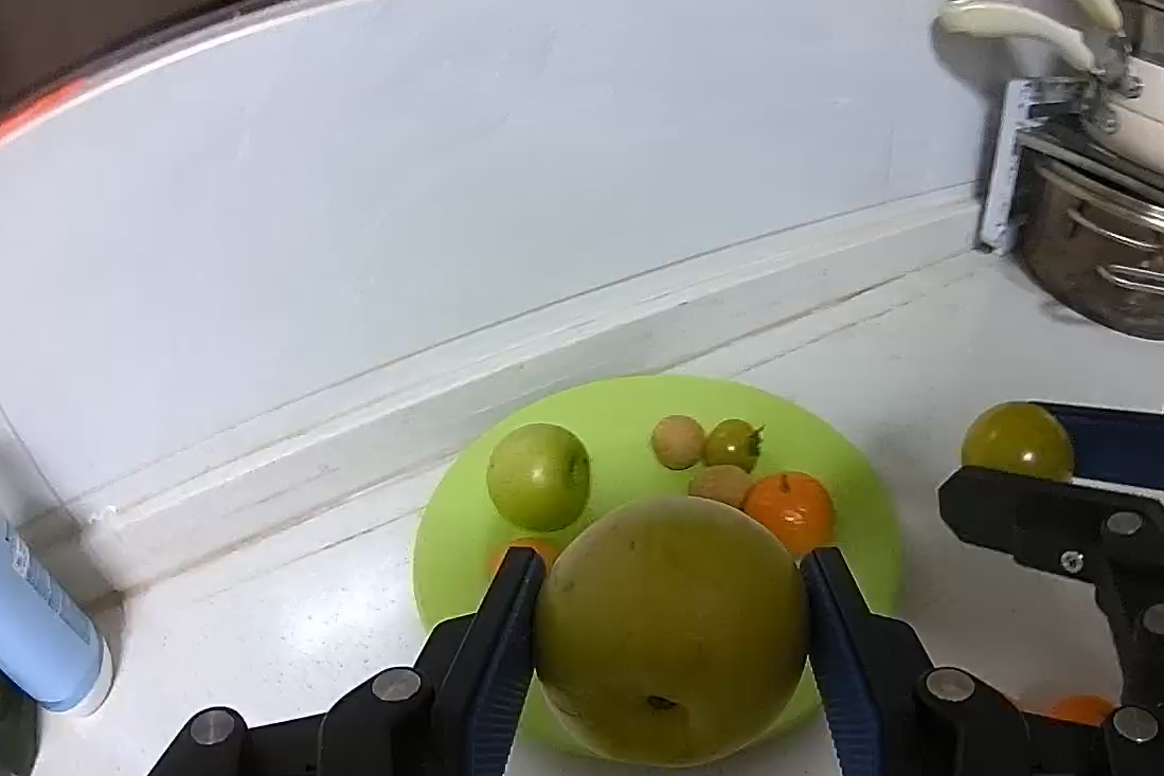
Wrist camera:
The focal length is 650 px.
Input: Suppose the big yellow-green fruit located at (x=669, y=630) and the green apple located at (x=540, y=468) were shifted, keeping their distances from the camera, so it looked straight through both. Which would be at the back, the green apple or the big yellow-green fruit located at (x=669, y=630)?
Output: The green apple
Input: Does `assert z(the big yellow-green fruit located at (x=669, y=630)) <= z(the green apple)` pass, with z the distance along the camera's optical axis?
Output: Yes
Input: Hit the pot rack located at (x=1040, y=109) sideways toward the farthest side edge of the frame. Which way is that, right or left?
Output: Left
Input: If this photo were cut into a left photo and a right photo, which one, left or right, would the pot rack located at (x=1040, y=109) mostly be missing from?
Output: Left
